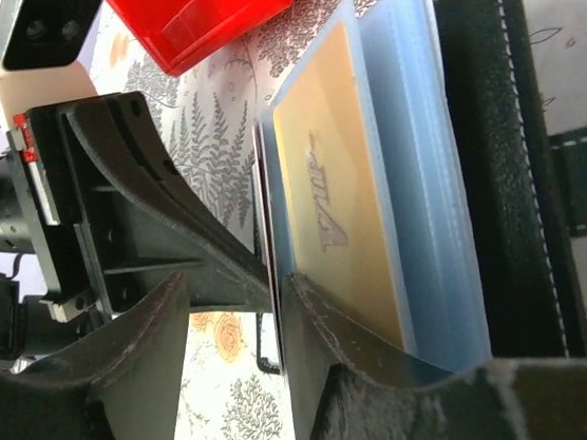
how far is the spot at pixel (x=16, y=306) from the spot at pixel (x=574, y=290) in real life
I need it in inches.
18.0 inches
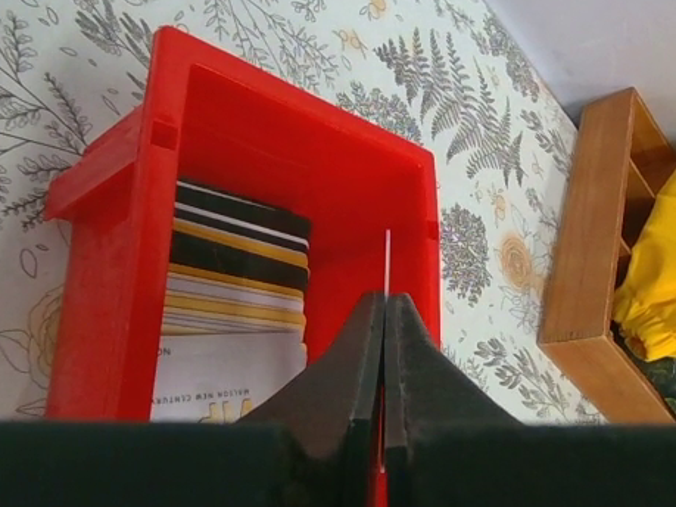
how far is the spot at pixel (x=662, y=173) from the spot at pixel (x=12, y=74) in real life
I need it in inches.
20.3 inches
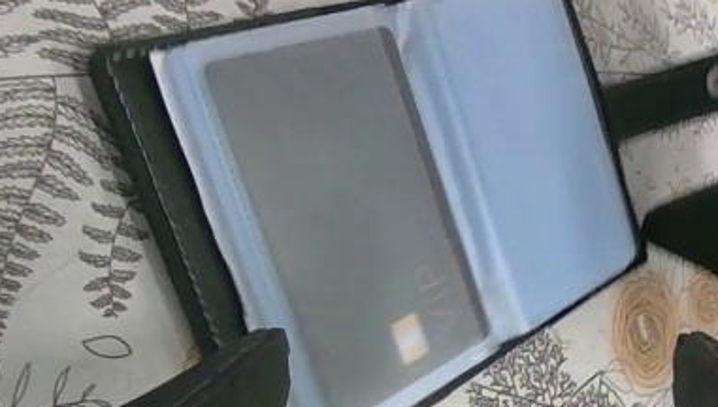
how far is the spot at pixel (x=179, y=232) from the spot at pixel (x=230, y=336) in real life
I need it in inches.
0.9 inches
